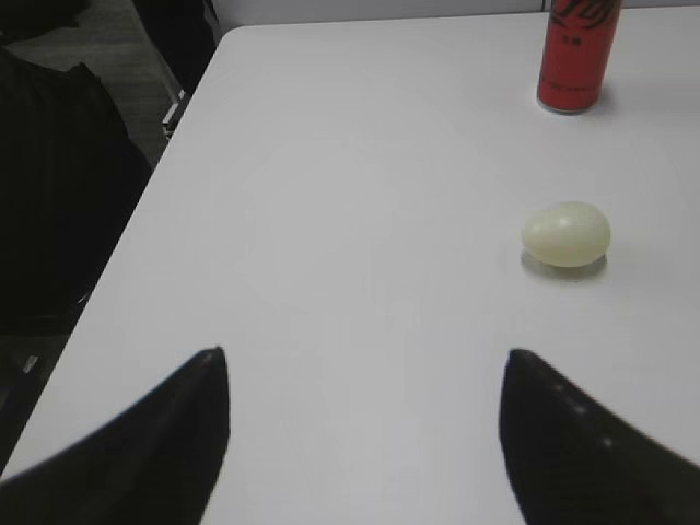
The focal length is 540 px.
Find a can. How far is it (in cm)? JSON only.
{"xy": [574, 56], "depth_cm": 44.1}
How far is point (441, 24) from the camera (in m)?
0.599
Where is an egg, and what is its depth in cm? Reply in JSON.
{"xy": [566, 234], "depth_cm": 35.0}
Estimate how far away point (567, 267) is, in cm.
37.8
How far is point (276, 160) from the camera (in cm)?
48.5
